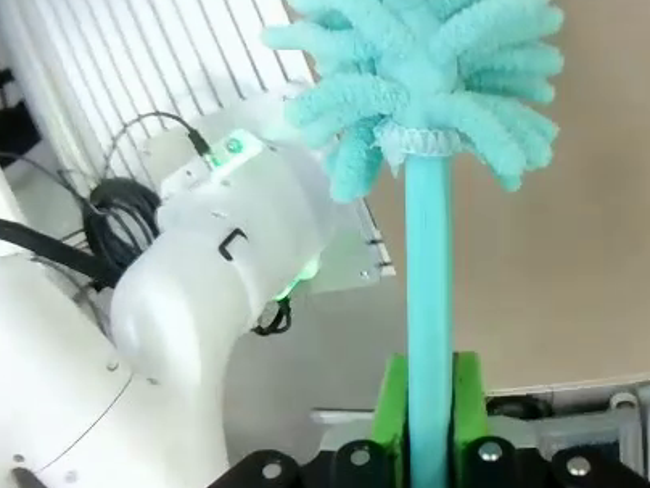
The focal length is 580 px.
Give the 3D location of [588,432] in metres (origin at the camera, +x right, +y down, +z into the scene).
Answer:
(0.710, 0.529, 1.425)

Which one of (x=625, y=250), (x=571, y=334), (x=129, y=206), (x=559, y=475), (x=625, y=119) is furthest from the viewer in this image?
(x=129, y=206)

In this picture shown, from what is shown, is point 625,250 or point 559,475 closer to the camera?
point 559,475

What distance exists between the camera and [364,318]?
164.6 cm

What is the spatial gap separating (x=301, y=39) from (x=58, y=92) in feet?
2.230

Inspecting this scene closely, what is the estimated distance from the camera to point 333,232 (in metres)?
0.623

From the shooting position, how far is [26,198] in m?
0.766

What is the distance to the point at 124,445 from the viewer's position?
13.78 inches

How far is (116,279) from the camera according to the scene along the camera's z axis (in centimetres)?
50.0

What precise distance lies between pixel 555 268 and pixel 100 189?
57.2 cm

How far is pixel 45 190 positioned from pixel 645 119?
0.746m

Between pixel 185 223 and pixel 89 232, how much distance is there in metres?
0.326

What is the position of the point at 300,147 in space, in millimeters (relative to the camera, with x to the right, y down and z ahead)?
(-26, -99, 590)

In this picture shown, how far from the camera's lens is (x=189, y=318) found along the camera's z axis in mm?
427

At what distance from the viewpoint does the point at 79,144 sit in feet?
2.342

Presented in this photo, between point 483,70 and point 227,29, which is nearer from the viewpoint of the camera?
point 483,70

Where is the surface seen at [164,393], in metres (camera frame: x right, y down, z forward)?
(-0.115, 0.106, 0.395)

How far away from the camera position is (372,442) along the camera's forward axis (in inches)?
4.23

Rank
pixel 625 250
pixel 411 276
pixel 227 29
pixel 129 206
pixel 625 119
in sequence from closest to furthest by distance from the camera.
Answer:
pixel 411 276, pixel 625 119, pixel 625 250, pixel 227 29, pixel 129 206

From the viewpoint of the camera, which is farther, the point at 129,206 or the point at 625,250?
the point at 129,206

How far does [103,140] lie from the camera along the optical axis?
0.695m

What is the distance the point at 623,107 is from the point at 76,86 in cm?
62.0

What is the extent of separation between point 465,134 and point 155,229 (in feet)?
2.133
